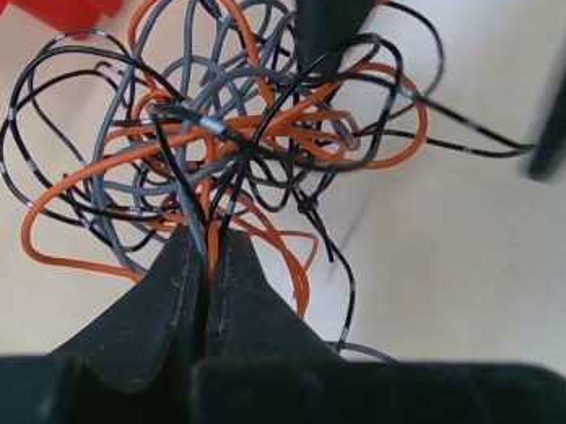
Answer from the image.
By my estimate, the spot at pixel (153, 350) is 79 millimeters from the camera.
The image puts the spot at pixel (409, 166) at a depth of 281 millimeters.
Measured from the camera, the spot at pixel (548, 54) is 271 millimeters away.
